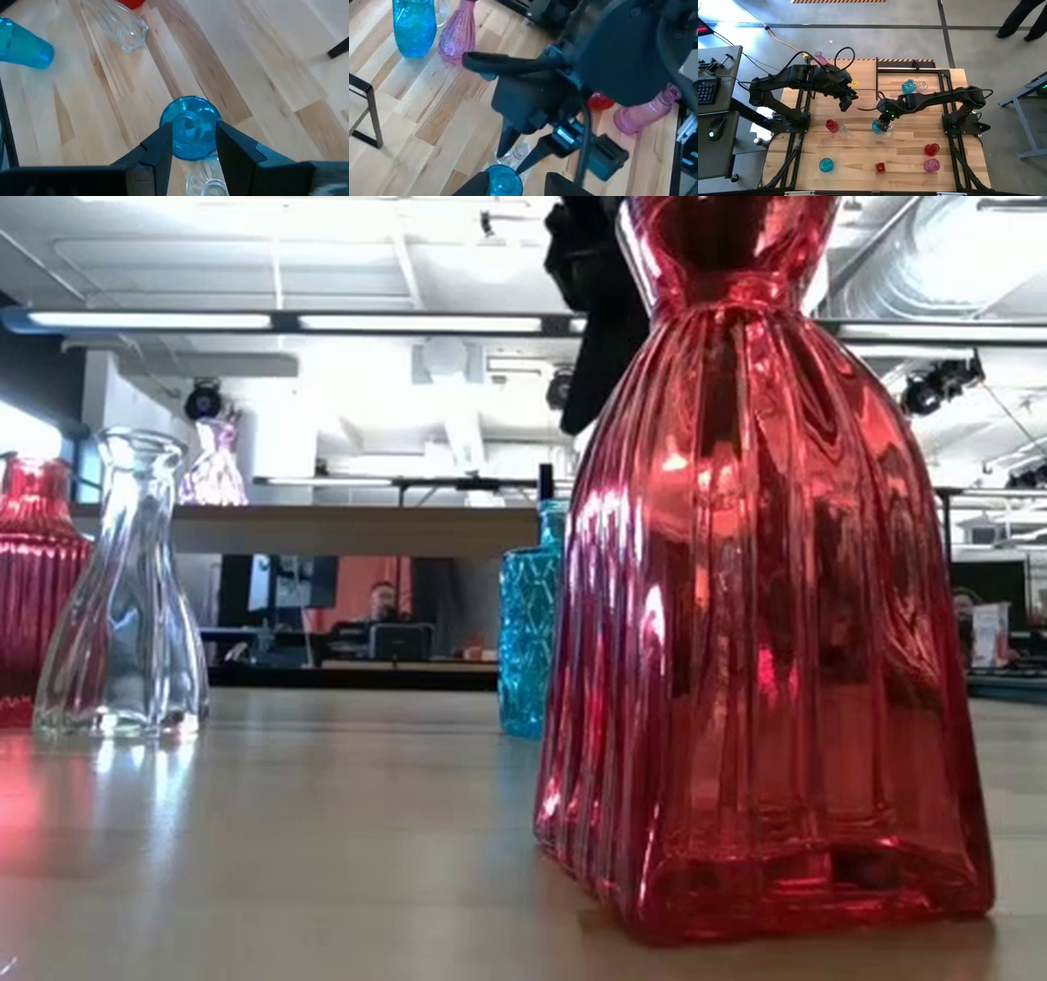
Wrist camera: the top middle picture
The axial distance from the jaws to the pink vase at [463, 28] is 43.0cm.
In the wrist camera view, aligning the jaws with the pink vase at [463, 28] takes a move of 6.8cm left and 6.0cm up.
